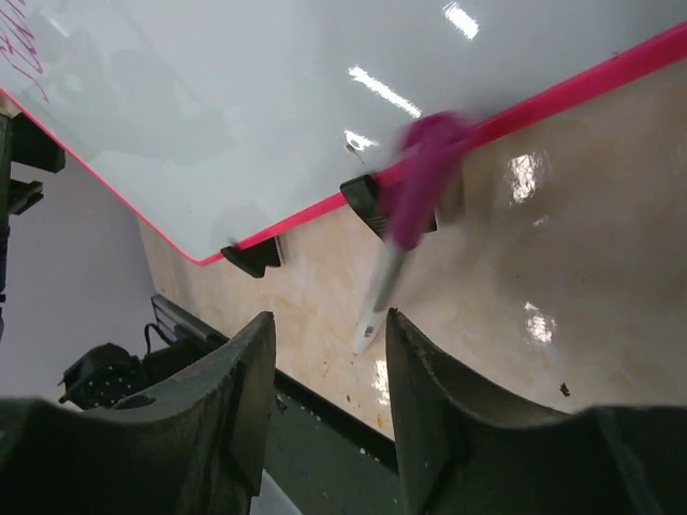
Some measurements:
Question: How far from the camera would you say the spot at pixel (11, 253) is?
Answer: 68.9 cm.

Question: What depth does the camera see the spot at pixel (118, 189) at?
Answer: 32.9 cm.

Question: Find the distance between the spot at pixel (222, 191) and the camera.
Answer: 22.8 cm.

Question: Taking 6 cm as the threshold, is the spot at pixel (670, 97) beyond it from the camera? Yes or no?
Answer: Yes.

